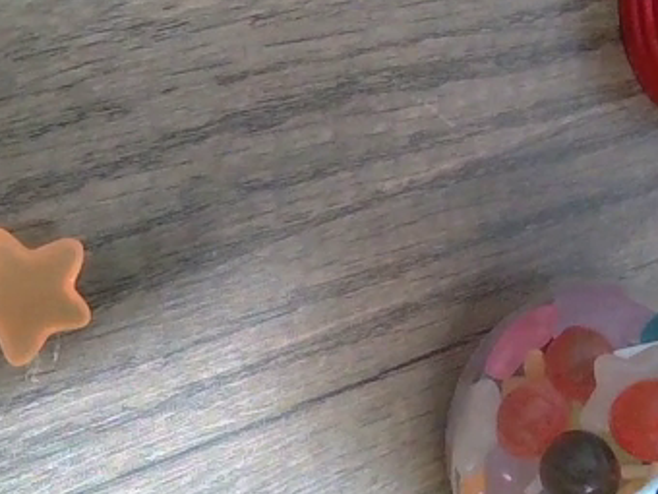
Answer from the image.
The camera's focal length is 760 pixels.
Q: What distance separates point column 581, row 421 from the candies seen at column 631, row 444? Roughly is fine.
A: 0.01 metres
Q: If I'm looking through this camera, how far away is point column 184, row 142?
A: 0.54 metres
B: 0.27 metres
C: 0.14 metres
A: C
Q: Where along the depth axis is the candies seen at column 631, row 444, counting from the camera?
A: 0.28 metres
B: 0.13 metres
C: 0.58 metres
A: B
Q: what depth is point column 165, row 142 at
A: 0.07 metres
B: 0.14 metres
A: B
